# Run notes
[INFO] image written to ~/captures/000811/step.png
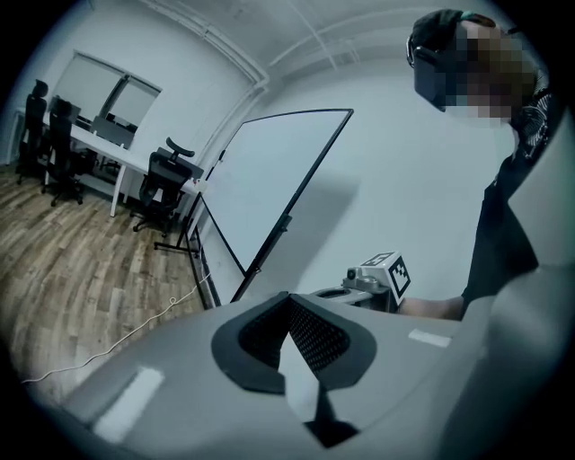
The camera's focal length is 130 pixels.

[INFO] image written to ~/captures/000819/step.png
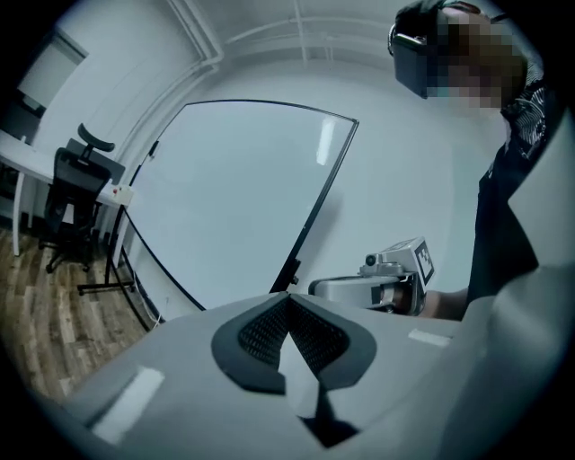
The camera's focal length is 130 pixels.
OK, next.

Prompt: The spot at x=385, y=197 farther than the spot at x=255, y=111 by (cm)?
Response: The range offset of the spot at x=385, y=197 beyond the spot at x=255, y=111 is 12.5 centimeters.

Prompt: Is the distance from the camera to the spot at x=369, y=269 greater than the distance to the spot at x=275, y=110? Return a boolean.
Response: false

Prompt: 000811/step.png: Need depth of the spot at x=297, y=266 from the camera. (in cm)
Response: The spot at x=297, y=266 has a depth from the camera of 82.0 centimeters.

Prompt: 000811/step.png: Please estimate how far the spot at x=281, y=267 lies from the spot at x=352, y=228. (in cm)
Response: The distance separating the spot at x=281, y=267 and the spot at x=352, y=228 is roughly 50.8 centimeters.

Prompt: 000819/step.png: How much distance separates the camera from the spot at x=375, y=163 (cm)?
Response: Measured from the camera, the spot at x=375, y=163 is 70.1 centimeters away.

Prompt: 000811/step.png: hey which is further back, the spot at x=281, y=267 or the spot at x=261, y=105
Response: Of the spot at x=281, y=267 and the spot at x=261, y=105, the camera is farther from the spot at x=261, y=105.

